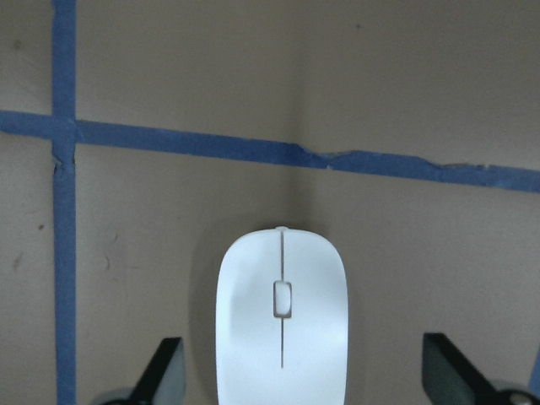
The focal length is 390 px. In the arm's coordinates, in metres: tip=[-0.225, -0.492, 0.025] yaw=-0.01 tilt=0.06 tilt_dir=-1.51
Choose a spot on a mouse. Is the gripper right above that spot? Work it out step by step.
Mouse: pixel (282, 305)
Where the gripper would land: (299, 335)
Offset right in the picture ≈ -0.007 m
Offset up in the picture ≈ 0.013 m
Picture right, in the arm's axes = (cos(yaw), sin(yaw)) = (cos(-0.01), sin(-0.01)) = (1.000, -0.010)
Picture up, in the arm's axes = (-sin(yaw), cos(yaw)) = (0.010, 1.000)
Move = offset right · picture right + offset up · picture up = -0.007 · (1.000, -0.010) + 0.013 · (0.010, 1.000) = (-0.007, 0.013) m
New position = tip + move = (-0.225, -0.492) + (-0.007, 0.013) = (-0.232, -0.479) m
Length of the move = √((-0.007)² + 0.013²) = 0.015 m
Lined up (within 0.02 m)? 0.015 < 0.02, so yes
